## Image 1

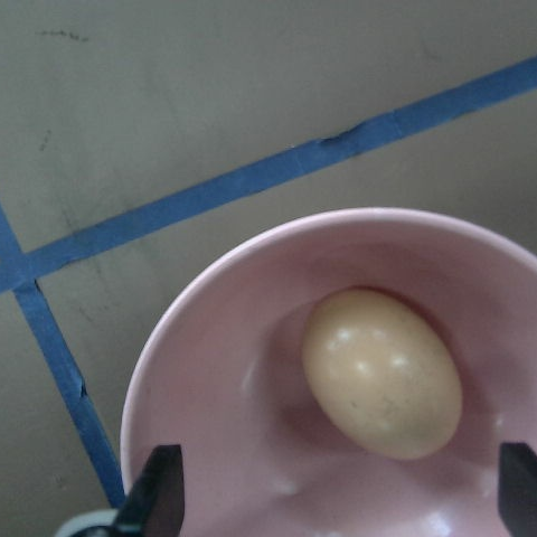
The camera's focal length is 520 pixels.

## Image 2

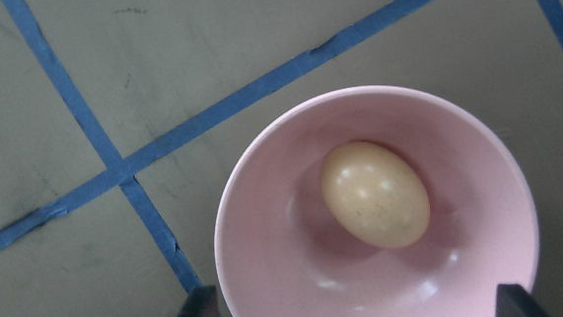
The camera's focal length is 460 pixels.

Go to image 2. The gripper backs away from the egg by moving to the left.
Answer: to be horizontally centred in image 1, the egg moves left.
